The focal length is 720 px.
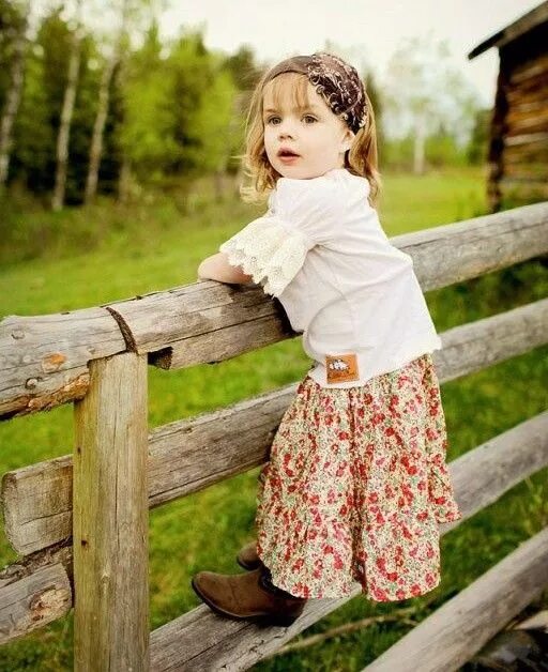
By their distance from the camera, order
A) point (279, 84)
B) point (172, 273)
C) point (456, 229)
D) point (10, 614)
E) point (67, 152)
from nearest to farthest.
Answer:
point (10, 614), point (279, 84), point (456, 229), point (172, 273), point (67, 152)

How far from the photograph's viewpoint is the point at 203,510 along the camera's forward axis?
4.11 m

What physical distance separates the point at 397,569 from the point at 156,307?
940 millimetres

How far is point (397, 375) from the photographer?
185 centimetres

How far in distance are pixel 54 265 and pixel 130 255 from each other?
4.06 feet

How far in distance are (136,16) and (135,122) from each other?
3583 mm

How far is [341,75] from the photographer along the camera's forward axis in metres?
1.80

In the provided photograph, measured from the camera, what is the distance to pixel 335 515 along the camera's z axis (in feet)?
5.99

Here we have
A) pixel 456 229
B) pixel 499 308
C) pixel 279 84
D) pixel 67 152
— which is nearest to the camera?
pixel 279 84

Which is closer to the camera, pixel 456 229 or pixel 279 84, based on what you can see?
pixel 279 84

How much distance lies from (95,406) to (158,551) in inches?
97.4

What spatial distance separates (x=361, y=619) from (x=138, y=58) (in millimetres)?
21287

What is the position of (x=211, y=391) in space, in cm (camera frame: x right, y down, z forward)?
(-51, 45, 588)

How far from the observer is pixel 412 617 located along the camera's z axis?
3.15 m

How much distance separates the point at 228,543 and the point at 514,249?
6.73 feet

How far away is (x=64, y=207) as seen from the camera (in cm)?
2111

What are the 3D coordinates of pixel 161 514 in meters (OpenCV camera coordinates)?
(-0.66, 1.04, 4.18)

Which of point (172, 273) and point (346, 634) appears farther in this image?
point (172, 273)

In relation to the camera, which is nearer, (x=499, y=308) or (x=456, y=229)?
(x=456, y=229)

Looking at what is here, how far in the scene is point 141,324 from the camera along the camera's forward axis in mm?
1530

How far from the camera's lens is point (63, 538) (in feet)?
5.22

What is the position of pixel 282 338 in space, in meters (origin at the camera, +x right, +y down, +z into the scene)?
(0.02, 0.01, 1.92)

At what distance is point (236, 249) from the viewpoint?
167 centimetres
